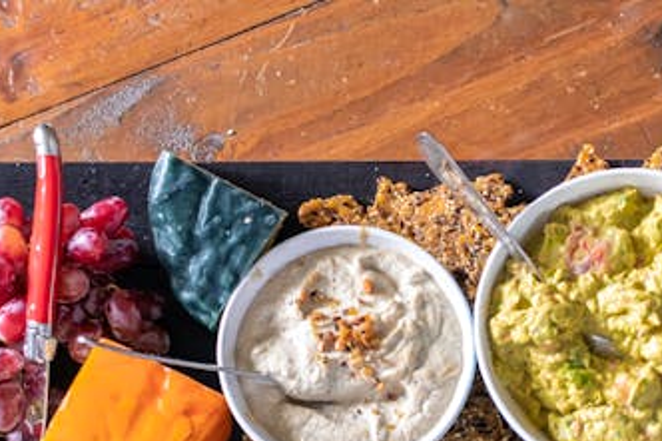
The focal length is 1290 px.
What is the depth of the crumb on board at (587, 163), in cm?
62.2
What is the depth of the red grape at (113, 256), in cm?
59.5
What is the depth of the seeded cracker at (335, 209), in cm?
61.8
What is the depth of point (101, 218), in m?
0.588
